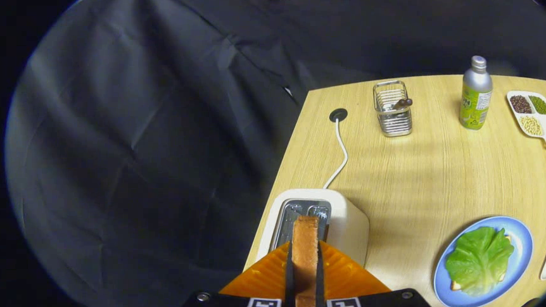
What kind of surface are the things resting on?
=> They are on a light wooden table with dark fabric around it.
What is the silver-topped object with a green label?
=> It is a bottle.
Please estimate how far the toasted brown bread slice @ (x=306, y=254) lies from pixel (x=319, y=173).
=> About 39.8 cm
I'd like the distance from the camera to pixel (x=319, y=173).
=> About 49.8 cm
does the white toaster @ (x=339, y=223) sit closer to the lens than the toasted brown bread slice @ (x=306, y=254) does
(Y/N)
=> N
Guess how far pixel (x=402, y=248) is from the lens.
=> About 28.0 cm
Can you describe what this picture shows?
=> A gripper with orange fingers holds a slice of brown bread over a white toaster on a wooden table, with a wire basket, a bottle, a sectioned white tray and a blue plate of lettuce nearby.
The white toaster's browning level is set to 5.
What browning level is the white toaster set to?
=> The toaster's browning level is set to 5.
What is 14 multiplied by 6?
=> 14 multiplied by 6 is 84.
